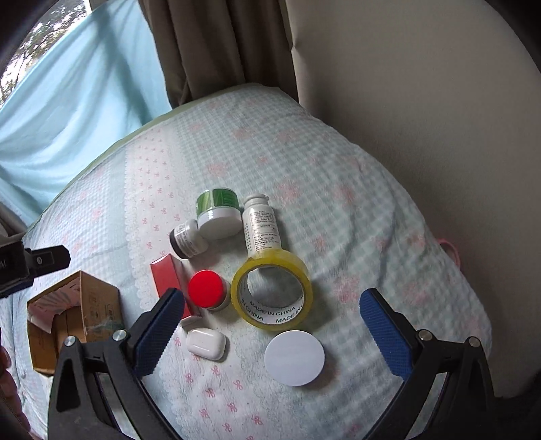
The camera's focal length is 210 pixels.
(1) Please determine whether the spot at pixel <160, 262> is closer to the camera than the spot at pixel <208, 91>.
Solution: yes
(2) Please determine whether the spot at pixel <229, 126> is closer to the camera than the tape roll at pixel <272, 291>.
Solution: no
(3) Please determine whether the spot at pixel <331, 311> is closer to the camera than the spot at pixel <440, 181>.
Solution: yes
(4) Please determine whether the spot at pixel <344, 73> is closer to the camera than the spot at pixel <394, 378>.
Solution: no
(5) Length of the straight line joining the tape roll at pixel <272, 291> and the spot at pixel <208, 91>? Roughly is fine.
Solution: roughly 75 centimeters
